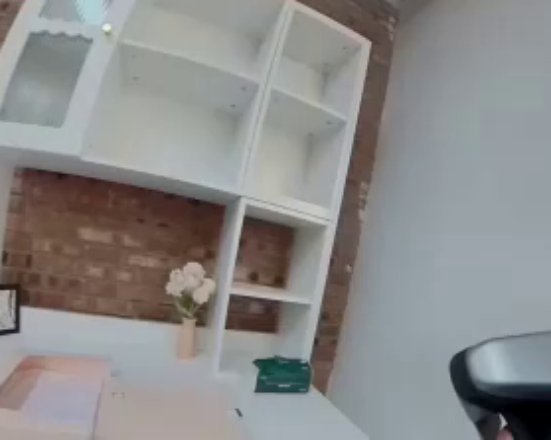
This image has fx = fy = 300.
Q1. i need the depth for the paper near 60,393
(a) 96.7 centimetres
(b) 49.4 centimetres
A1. b

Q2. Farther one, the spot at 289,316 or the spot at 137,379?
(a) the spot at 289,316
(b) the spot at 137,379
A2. a

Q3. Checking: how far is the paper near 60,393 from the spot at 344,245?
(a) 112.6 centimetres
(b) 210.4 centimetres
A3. a

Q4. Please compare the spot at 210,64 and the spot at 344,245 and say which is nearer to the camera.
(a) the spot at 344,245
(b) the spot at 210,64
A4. b

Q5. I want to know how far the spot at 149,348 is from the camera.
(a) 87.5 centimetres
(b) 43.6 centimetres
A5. a

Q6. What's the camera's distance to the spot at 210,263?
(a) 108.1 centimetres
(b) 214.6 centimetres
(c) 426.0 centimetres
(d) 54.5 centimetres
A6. a

